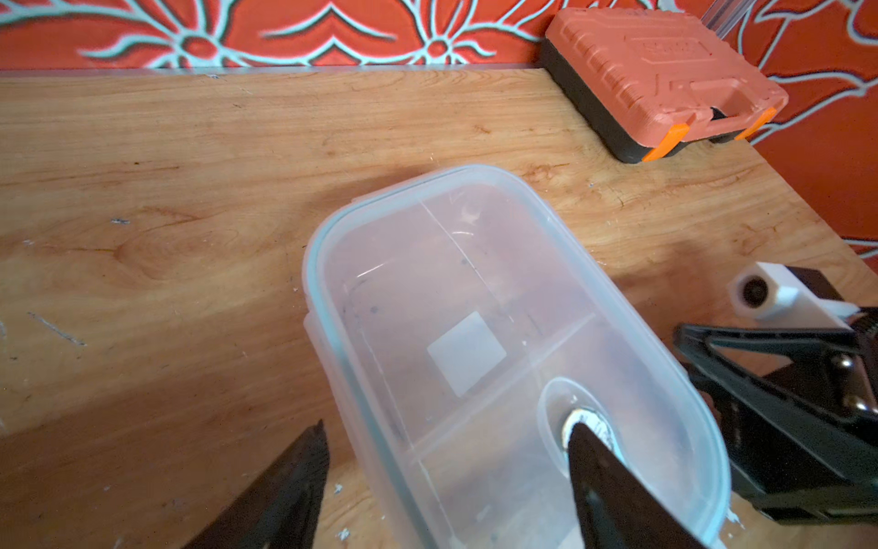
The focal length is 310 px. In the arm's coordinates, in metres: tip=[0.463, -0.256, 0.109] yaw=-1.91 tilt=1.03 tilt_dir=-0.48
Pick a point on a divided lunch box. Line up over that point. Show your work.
Divided lunch box: pixel (473, 330)
Where the gripper would land: (408, 451)
Offset right in the image ~ 0.040 m
Offset up in the image ~ 0.067 m
Image right, in the arm's axes = (cos(yaw), sin(yaw)) = (cos(-1.91), sin(-1.91)) = (-0.333, -0.943)
Image up, in the arm's axes = (-sin(yaw), cos(yaw)) = (0.943, -0.333)
Move = offset right * image right + offset up * image up = 0.040 * (-0.333, -0.943) + 0.067 * (0.943, -0.333) = (0.050, -0.060) m
New position = tip + move = (0.463, -0.256) + (0.050, -0.060) = (0.513, -0.316) m
Length of the move = sqrt(0.050**2 + (-0.060)**2) = 0.078 m
Lined up before the move (within 0.02 m)? 0.078 >= 0.02, so no
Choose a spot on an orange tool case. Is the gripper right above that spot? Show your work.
Orange tool case: pixel (663, 88)
Where the gripper would land: (408, 451)
Offset right in the image ~ 0.235 m
Offset up in the image ~ 0.301 m
Image right, in the arm's axes = (cos(yaw), sin(yaw)) = (cos(-1.91), sin(-1.91)) = (-0.333, -0.943)
Image up, in the arm's axes = (-sin(yaw), cos(yaw)) = (0.943, -0.333)
Move = offset right * image right + offset up * image up = 0.235 * (-0.333, -0.943) + 0.301 * (0.943, -0.333) = (0.206, -0.322) m
New position = tip + move = (0.463, -0.256) + (0.206, -0.322) = (0.669, -0.578) m
Length of the move = sqrt(0.206**2 + (-0.322)**2) = 0.382 m
Lined up (within 0.02 m)? 0.382 >= 0.02, so no
